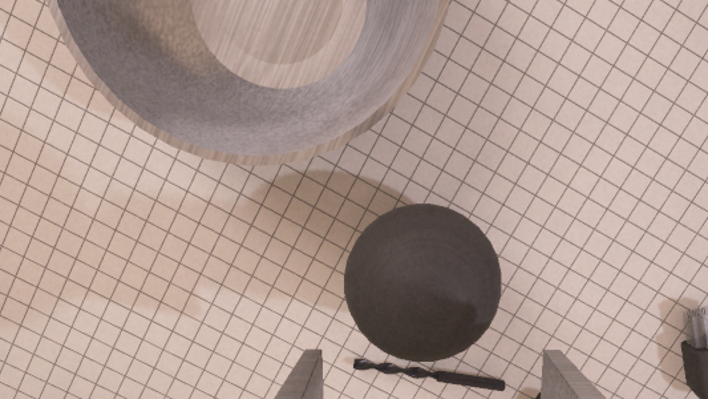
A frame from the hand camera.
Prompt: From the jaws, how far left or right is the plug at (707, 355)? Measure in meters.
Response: 0.116 m to the right

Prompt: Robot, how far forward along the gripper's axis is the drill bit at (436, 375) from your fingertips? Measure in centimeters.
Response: about 4.9 cm

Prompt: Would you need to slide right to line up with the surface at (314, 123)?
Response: no

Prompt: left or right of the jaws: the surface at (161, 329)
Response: left

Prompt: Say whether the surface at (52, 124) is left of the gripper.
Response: yes

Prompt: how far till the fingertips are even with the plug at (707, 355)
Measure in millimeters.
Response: about 41 mm

